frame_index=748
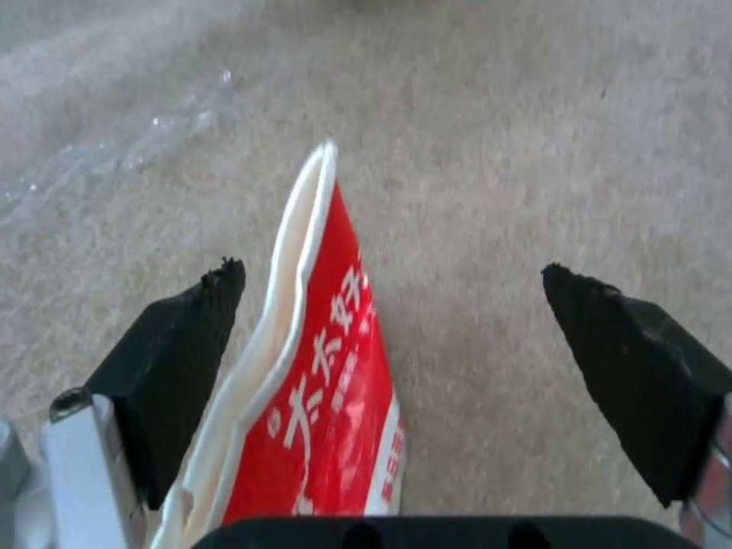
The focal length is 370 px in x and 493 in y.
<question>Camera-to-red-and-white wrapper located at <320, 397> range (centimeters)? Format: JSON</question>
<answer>{"result_cm": 13}</answer>
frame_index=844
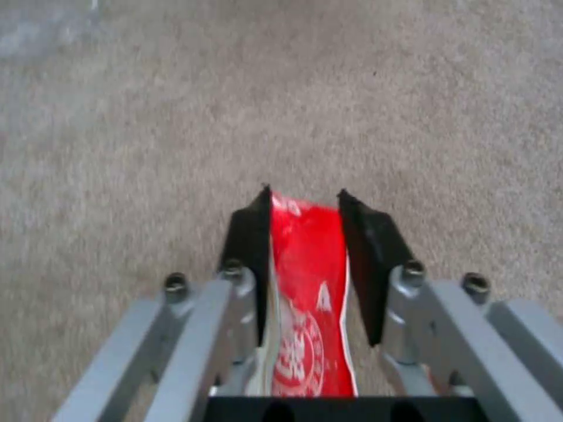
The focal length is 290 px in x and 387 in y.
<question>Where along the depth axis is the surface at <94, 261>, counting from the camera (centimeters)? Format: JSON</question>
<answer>{"result_cm": 19}</answer>
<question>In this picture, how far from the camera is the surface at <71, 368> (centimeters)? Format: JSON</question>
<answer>{"result_cm": 16}</answer>
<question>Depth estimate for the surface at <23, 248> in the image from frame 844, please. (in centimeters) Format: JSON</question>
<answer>{"result_cm": 19}</answer>
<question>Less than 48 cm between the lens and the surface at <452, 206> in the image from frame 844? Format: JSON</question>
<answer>{"result": true}</answer>
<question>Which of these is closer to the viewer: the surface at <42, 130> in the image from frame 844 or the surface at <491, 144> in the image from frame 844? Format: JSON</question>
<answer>{"result": "surface at <42, 130> in the image from frame 844"}</answer>
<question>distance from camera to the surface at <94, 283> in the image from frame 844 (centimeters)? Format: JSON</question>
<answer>{"result_cm": 18}</answer>
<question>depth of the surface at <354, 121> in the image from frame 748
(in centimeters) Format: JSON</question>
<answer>{"result_cm": 28}</answer>
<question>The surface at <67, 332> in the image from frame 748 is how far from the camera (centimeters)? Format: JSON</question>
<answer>{"result_cm": 23}</answer>
